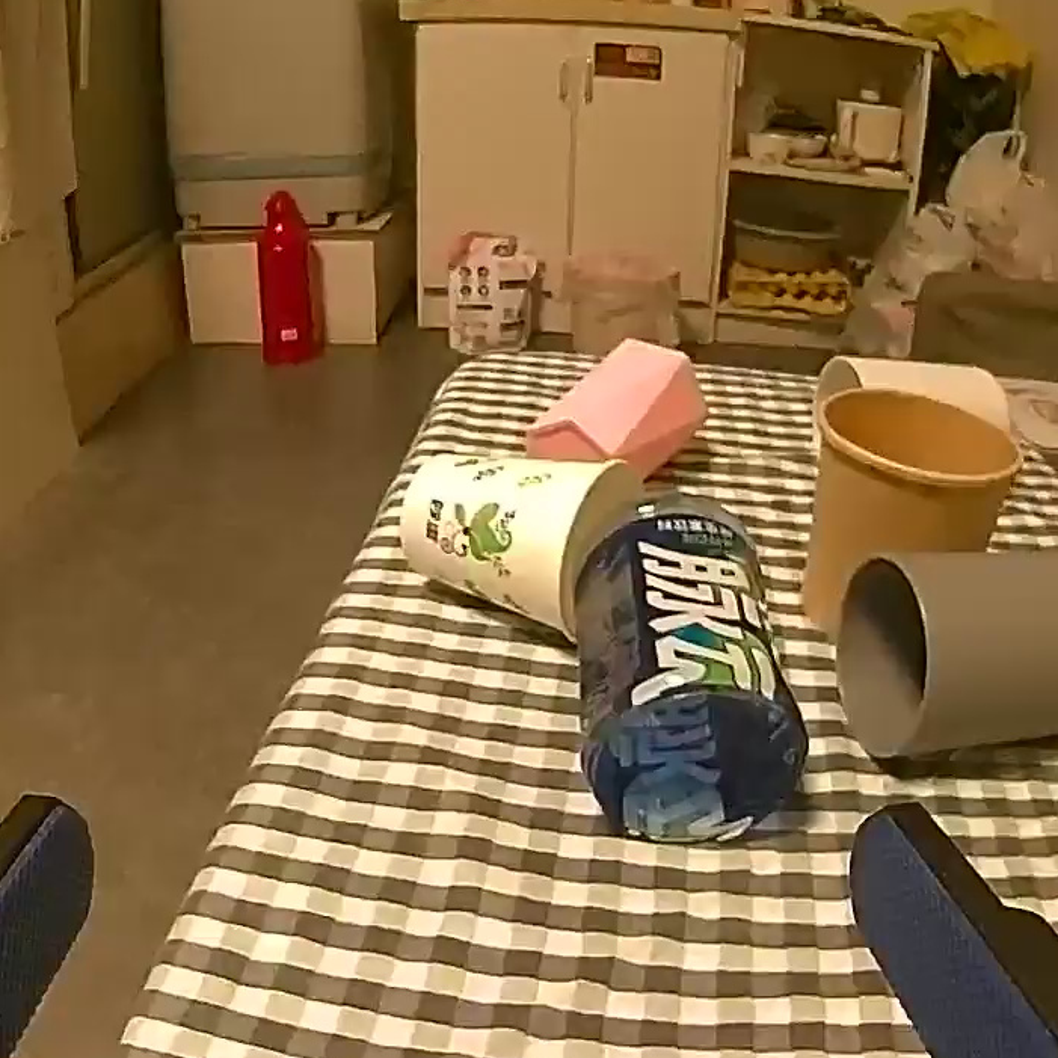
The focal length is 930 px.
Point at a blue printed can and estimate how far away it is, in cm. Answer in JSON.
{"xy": [692, 747], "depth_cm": 25.0}
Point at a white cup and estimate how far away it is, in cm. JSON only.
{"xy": [506, 529], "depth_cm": 34.0}
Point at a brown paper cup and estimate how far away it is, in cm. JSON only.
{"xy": [918, 474], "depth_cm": 30.2}
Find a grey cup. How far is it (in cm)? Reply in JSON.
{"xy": [959, 652], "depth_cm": 26.4}
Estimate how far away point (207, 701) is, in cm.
106.9
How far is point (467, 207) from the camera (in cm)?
202.6
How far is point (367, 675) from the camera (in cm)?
34.1
